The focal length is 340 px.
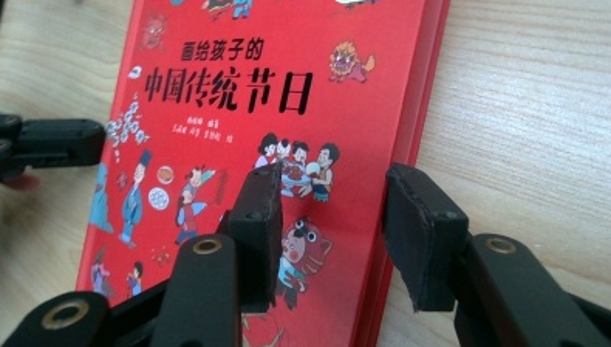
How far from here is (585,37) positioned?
11.0 centimetres

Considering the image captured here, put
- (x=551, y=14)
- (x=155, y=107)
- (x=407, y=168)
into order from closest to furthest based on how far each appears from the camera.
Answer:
(x=407, y=168), (x=551, y=14), (x=155, y=107)

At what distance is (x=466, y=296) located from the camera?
0.217 feet

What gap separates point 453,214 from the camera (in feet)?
0.22

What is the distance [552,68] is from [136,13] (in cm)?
20.9

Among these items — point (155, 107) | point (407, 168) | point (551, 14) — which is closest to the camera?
point (407, 168)

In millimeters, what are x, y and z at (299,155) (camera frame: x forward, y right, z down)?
(120, -2, -6)

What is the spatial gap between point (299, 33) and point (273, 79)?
21mm

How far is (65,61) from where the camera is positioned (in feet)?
0.80

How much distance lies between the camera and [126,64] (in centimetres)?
19.5

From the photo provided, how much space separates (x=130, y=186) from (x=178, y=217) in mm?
42

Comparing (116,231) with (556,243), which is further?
(116,231)

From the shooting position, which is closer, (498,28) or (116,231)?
(498,28)

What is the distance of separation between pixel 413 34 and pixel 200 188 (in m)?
0.11

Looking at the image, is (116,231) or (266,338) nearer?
(266,338)

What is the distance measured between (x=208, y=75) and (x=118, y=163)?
0.254 feet

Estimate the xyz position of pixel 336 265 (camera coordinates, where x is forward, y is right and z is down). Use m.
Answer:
(0.102, 0.009, 0.028)

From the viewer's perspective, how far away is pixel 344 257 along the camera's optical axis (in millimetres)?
102

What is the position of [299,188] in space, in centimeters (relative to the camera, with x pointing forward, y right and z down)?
(11.8, -0.2, 0.5)

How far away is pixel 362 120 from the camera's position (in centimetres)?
10.5

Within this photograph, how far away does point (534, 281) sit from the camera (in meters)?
0.06

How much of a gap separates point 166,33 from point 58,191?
0.480 feet

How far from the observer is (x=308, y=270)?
0.357ft
